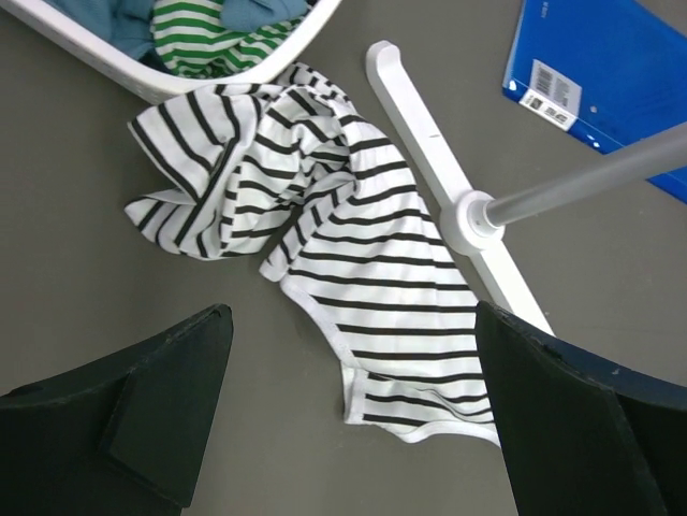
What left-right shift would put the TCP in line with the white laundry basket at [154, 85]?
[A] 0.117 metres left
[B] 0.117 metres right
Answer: A
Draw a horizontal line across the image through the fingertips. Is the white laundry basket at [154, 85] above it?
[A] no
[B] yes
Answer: B
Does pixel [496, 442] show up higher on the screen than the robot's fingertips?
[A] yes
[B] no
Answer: B
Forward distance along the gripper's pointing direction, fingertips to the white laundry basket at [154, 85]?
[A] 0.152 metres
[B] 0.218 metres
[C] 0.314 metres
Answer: A
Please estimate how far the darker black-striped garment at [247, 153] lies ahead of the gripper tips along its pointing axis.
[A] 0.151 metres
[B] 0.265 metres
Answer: A
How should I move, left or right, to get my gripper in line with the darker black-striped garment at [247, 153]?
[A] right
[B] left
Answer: B
